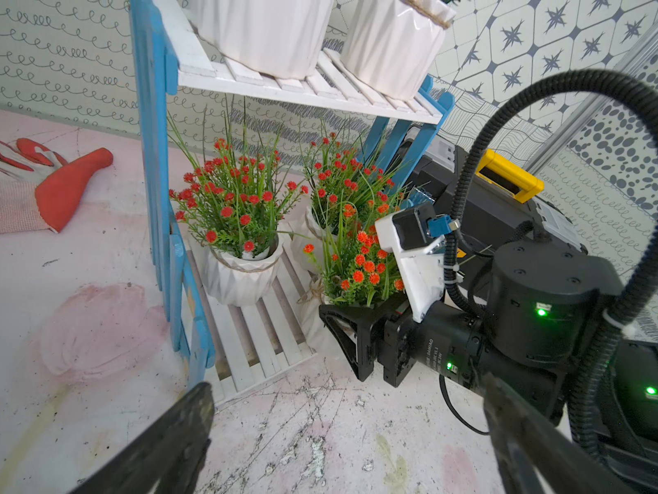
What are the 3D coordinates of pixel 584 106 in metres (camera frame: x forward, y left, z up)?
(0.636, -0.642, 0.331)

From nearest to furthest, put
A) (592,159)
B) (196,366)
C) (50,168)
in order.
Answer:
(196,366), (50,168), (592,159)

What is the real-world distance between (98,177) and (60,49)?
0.619 feet

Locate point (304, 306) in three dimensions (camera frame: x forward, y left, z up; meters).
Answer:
(0.374, 0.031, -0.074)

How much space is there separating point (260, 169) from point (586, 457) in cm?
30.5

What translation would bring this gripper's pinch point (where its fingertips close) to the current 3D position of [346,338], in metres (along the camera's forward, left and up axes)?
(0.189, -0.012, -0.039)

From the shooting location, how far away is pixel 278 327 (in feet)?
1.207

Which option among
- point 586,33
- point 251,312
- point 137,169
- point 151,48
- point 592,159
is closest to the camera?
point 151,48

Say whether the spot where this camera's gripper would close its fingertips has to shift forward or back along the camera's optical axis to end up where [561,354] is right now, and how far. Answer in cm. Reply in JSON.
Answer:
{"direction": "forward", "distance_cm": 5.5}

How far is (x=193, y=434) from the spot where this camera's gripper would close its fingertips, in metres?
0.049

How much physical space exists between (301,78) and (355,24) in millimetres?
97

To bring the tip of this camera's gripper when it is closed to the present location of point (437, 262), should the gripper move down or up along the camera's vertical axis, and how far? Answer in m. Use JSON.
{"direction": "up", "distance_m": 0.037}

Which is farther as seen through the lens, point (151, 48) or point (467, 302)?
point (467, 302)

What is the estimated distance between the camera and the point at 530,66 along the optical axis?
0.558 m

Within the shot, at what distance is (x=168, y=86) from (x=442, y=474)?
0.456m

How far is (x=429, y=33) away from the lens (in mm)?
234

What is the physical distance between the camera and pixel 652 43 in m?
0.525

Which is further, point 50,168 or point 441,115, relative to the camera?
point 50,168

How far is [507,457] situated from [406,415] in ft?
1.085

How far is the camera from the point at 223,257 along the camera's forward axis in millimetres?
310

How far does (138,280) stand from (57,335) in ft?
0.279

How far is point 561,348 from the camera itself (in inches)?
5.86

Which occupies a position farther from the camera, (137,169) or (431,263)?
(137,169)

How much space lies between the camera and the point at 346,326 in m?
0.286

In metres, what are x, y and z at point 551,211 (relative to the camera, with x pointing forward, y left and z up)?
(0.536, -0.461, 0.069)

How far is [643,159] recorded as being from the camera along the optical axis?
1.789 feet

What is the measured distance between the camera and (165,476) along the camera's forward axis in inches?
3.12
